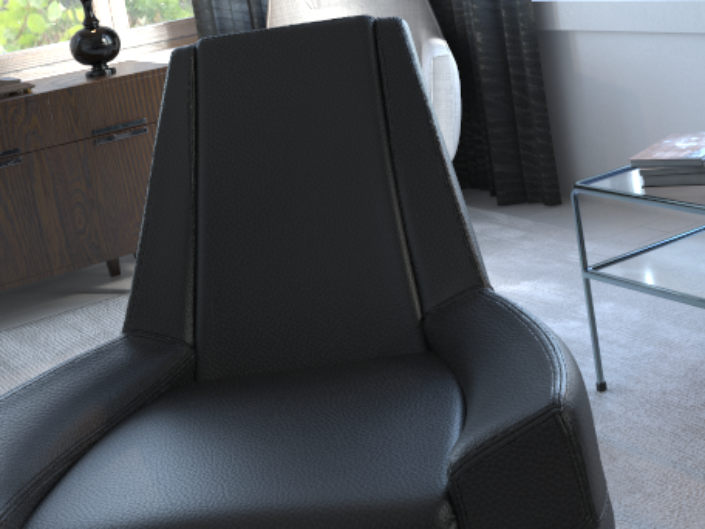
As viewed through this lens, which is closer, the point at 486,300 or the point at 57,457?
the point at 57,457

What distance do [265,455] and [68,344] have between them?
1987mm

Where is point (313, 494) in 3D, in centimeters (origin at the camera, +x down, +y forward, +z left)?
(25, 157, 4)

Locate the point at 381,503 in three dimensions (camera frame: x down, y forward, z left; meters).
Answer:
(0.26, 1.53, -0.03)

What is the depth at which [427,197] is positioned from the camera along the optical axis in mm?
2009

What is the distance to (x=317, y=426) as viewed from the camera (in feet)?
5.72

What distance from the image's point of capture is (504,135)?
4070 millimetres

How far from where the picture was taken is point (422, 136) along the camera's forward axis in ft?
6.65

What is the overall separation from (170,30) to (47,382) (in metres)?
2.53

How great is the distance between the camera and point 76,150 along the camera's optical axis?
12.2 feet

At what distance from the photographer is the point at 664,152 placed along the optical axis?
2.45 meters

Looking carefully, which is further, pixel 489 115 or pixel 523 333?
pixel 489 115

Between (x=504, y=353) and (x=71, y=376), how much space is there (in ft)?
2.00

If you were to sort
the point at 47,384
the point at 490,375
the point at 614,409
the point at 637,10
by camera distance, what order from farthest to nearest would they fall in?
the point at 637,10
the point at 614,409
the point at 47,384
the point at 490,375

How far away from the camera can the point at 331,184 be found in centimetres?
205

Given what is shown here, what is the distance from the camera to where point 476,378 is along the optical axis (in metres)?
1.72

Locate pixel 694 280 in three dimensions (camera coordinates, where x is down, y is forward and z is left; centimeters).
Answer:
(3, 240, -61)

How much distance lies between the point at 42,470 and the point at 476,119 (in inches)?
108

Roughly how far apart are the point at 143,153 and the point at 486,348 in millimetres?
2198

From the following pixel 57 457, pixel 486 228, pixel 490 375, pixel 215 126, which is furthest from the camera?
pixel 486 228

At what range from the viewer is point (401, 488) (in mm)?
1545

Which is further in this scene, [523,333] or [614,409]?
[614,409]

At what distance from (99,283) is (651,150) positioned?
209 centimetres
